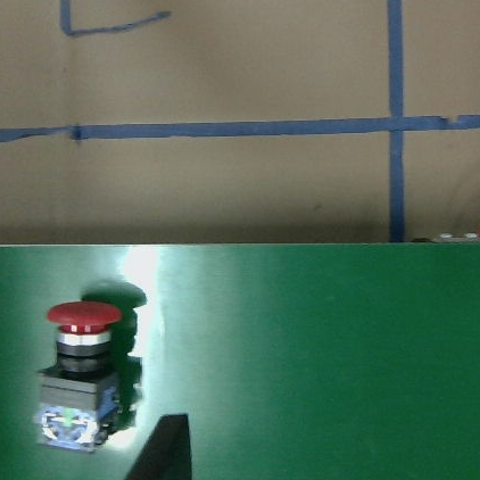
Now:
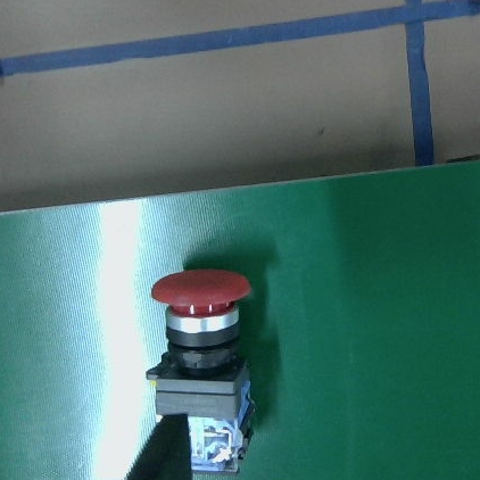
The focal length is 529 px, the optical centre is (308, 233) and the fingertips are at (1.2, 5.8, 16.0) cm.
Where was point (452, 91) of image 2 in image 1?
[422, 185]
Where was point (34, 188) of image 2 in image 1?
[92, 227]
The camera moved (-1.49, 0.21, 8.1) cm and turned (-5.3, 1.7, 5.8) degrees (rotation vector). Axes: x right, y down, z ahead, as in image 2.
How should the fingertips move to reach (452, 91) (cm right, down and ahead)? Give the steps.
In image 1: (422, 185)
Lens distortion: small
Without the rotation = (422, 185) rotated by (5.3, -1.7, -5.8) degrees = (399, 125)
Disparity in x = 399 - 452 = -53 px
Pixels from centre = 399 - 308 = 91 px
Depth = (focal length * move right - pixels from centre * move ahead) / disparity = (529 * (-1.49) - 91 * 8.1) / (-53) = (-788.21 - 737.1) / (-53) = -1525.31 / (-53) = 28.8 cm
Right of the camera = (x - centre x) * depth / focal length = (452 - 308) * 28.8 / 529 = 7.8 cm
Down from the camera = (y - centre y) * depth / focal length = (91 - 233) * 28.8 / 529 = -7.7 cm
From the fingertips = (right, down, depth) - fingertips = (7.8, -7.7, 28.8) - (1.2, 5.8, 16.0) = (6.6, -13.5, 12.8) cm
Would the fingertips close on that exact spot? no
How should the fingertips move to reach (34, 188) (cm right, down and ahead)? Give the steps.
In image 1: (92, 227)
Lens distortion: small
Without the rotation = (92, 227) rotated by (5.3, -1.7, -5.8) degrees = (71, 201)
Disparity in x = 71 - 34 = 37 px
Pixels from centre = 71 - 308 = -237 px
Depth = (focal length * move right - pixels from centre * move ahead) / disparity = (529 * (-1.49) - (-237) * 8.1) / 37 = (-788.21 - (-1919.7)) / 37 = 1131.49 / 37 = 30.6 cm
Right of the camera = (x - centre x) * depth / focal length = (34 - 308) * 30.6 / 529 = -15.8 cm
Down from the camera = (y - centre y) * depth / focal length = (188 - 233) * 30.6 / 529 = -2.6 cm
From the fingertips = (right, down, depth) - fingertips = (-15.8, -2.6, 30.6) - (1.2, 5.8, 16.0) = (-17.0, -8.4, 14.6) cm
Would the fingertips close on that exact spot? no
